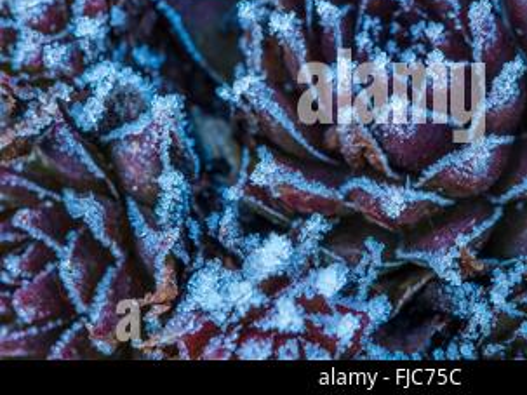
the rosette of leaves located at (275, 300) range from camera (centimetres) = 15.6
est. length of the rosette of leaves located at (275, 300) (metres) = 0.028
